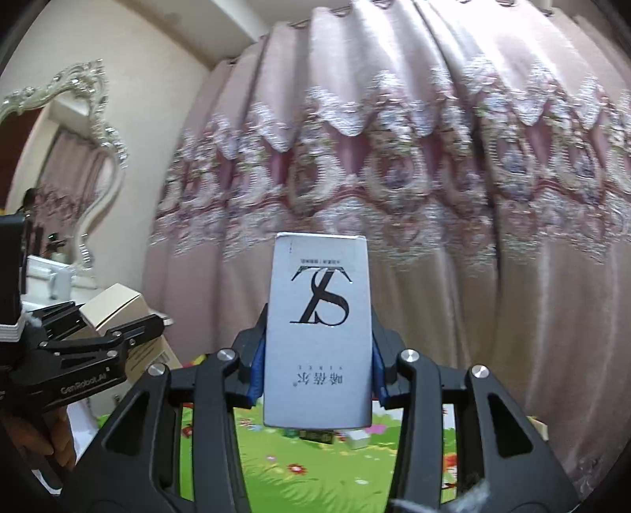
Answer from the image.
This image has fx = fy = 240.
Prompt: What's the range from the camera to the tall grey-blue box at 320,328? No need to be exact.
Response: Approximately 9 cm.

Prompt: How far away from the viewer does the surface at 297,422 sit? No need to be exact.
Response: Its depth is about 7 cm.

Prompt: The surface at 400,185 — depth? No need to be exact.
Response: About 62 cm from the camera.

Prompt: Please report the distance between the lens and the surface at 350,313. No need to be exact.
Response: About 9 cm.

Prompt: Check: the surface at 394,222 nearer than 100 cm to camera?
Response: Yes

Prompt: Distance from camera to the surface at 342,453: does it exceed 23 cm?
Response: Yes

